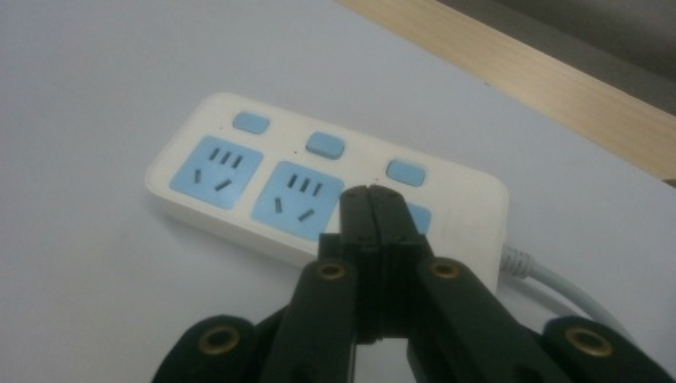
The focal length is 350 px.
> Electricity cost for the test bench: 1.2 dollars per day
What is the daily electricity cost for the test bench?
1.2 dollars per day
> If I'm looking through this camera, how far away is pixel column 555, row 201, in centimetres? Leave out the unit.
20.0
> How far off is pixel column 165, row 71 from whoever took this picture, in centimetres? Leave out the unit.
24.1
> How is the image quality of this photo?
It is somewhat dim, soft and grainy.
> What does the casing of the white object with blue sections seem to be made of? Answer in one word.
Plastic
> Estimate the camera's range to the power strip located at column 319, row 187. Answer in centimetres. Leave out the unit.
16.3
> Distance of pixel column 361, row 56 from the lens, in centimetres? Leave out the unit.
25.8
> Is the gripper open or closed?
The gripper looks closed, with its two fingertips together.
